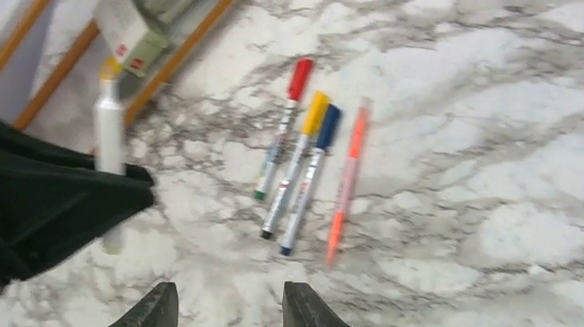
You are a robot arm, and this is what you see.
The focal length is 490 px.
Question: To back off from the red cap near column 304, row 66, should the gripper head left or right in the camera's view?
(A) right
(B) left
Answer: B

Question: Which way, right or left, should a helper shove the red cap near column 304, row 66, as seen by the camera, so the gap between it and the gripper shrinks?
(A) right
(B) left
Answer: B

